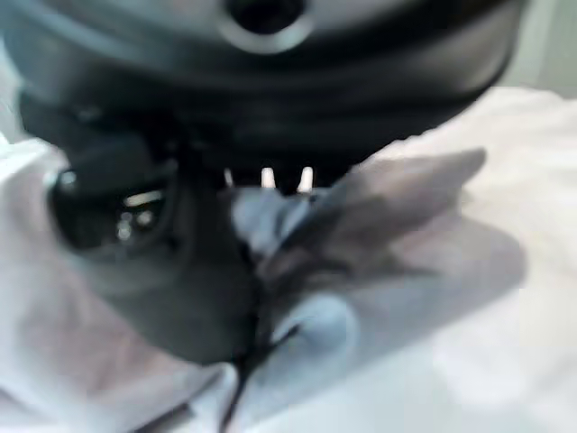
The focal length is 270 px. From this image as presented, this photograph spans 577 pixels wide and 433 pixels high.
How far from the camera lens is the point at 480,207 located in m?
0.178

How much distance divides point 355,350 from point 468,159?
0.517 feet

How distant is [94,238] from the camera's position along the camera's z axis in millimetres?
60

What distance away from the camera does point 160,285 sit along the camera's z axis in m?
0.069

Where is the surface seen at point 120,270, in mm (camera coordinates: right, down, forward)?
(-39, 10, 63)

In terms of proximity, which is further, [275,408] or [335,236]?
[335,236]

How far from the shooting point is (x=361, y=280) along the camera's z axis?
13.1 centimetres

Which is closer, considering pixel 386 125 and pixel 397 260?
pixel 386 125

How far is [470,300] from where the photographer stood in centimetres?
12.8

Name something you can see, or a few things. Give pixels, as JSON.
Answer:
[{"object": "grey cloth", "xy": [397, 234]}]

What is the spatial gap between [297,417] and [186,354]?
4.7cm

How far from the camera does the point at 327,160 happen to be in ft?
0.241

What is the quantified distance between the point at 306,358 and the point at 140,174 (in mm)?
86

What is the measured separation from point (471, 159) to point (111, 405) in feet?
0.769

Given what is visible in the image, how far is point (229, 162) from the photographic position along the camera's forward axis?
7.3 centimetres

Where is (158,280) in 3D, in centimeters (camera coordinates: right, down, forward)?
(-3.2, 1.4, 6.8)

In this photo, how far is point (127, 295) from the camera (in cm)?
6.9

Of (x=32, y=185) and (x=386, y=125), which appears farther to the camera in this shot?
(x=32, y=185)
